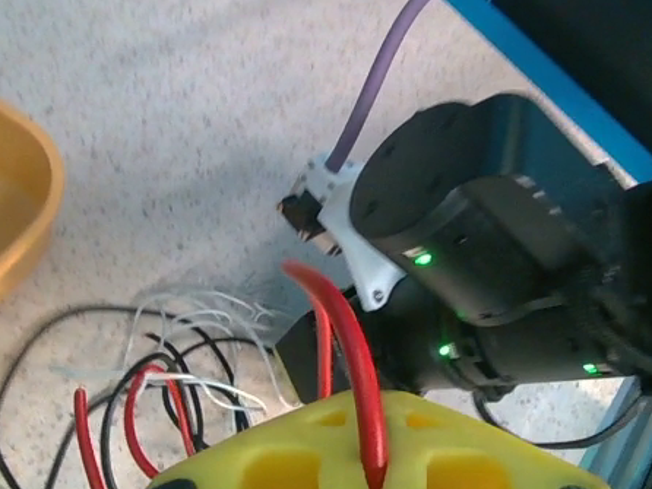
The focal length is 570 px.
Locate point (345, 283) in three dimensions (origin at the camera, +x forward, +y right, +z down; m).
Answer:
(0.393, 0.014, 0.027)

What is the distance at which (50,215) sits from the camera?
286mm

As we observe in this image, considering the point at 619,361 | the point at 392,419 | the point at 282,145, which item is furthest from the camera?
the point at 282,145

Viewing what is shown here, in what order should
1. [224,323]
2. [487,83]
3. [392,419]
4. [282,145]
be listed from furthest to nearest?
[487,83] → [282,145] → [224,323] → [392,419]

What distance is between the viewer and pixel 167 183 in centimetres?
38.7

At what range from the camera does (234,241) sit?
38.3 centimetres

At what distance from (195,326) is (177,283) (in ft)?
0.095

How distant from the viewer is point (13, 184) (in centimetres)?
34.3

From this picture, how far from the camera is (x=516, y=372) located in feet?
0.726

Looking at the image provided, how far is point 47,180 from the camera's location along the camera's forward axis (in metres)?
0.309

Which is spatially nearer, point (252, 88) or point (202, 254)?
point (202, 254)

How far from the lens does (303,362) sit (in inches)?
11.85

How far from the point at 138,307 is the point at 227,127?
0.149m

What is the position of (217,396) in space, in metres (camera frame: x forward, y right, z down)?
(0.337, -0.062, 0.087)

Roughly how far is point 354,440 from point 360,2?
52.5cm

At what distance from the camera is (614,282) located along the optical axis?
0.534 ft

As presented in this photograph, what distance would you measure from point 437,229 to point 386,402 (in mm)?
88

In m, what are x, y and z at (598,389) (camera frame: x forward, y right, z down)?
(0.418, 0.205, 0.109)

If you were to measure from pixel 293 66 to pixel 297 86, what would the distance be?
21 millimetres

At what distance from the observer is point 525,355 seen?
211 millimetres

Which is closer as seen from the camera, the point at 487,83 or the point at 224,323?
the point at 224,323

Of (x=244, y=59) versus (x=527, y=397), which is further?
(x=244, y=59)

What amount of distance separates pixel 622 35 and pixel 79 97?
1.634ft
